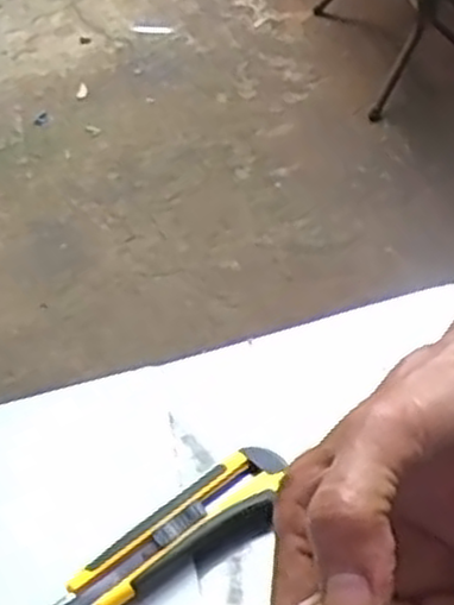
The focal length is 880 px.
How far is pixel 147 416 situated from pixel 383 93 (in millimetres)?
1481

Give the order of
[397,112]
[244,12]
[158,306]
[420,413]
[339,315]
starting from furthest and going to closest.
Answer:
[244,12], [397,112], [158,306], [339,315], [420,413]

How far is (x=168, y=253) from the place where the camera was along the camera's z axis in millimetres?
1715

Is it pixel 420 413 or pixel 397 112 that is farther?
pixel 397 112

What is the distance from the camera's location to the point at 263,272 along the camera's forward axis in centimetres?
164.7

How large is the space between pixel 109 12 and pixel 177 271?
1043 mm

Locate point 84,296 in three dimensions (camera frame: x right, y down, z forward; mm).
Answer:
(-266, -12, 1661)

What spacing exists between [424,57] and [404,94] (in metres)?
0.093

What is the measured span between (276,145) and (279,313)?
0.446m

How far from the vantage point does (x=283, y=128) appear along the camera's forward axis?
1932mm

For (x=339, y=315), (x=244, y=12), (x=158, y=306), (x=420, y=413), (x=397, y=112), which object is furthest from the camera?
(x=244, y=12)

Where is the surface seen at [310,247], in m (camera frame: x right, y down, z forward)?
(0.160, -0.105, 1.661)

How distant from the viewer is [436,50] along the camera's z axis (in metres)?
1.886

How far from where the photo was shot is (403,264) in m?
1.654

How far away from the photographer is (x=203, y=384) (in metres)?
0.578

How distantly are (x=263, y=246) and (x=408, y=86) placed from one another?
0.522m

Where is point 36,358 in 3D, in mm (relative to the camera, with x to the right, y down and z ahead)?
(-342, 99, 1600)

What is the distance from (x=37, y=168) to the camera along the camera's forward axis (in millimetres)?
1947

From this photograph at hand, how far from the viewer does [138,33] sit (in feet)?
7.385

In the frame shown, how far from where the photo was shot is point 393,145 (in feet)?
6.037

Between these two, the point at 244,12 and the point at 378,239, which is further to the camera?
the point at 244,12

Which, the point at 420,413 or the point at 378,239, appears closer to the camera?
the point at 420,413

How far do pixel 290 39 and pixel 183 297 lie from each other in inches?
35.36
